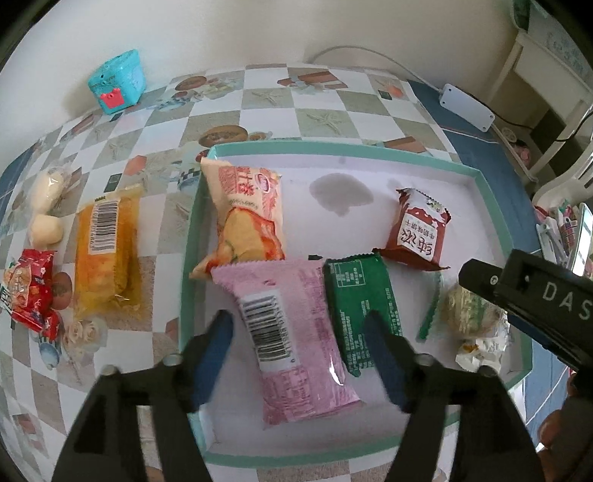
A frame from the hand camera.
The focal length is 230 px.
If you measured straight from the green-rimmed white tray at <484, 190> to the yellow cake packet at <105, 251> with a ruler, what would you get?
37.2 centimetres.

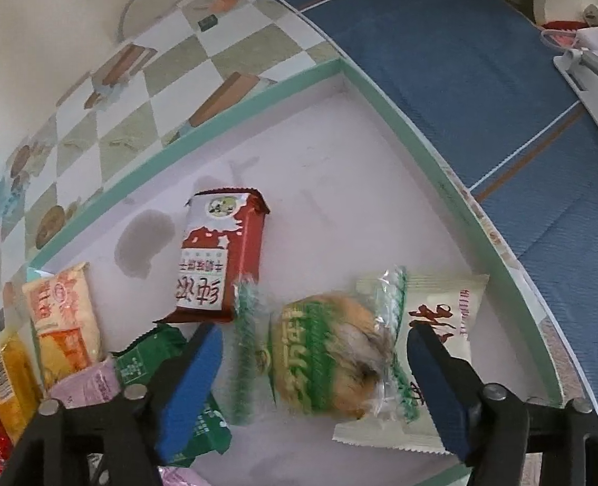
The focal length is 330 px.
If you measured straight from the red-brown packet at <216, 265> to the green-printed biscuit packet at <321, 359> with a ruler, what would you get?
7.1 centimetres.

